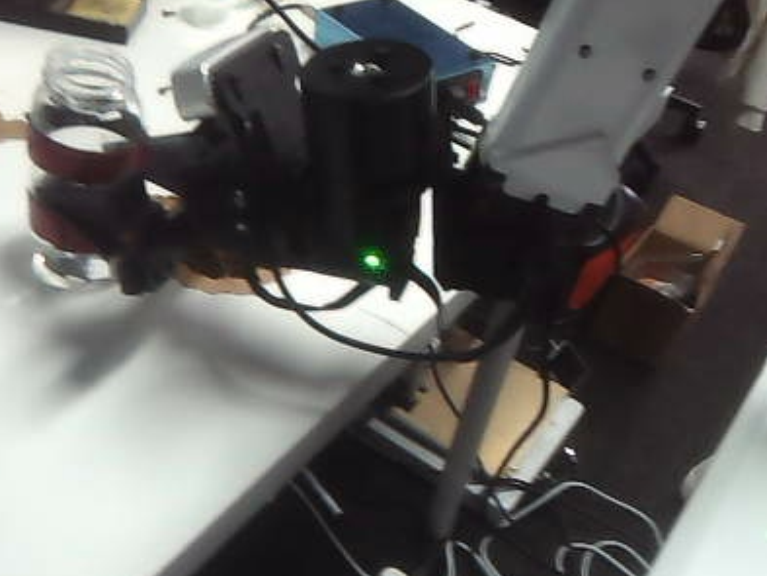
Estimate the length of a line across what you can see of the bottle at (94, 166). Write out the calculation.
Real span ≈ 5.2 cm
Opposite edges: (34, 166), (139, 166)
Span in pixels = 139 - 34 = 105 px
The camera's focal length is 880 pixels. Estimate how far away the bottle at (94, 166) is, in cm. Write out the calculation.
Depth = focal length · real span / span in pixels = 880 · 5.2 / 105 = 43.6 cm
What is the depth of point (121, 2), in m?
0.782
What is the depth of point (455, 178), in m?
0.408
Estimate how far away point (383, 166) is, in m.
0.400
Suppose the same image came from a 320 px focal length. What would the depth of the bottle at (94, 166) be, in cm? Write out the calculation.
Depth = focal length · real span / span in pixels = 320 · 5.2 / 105 = 15.8 cm
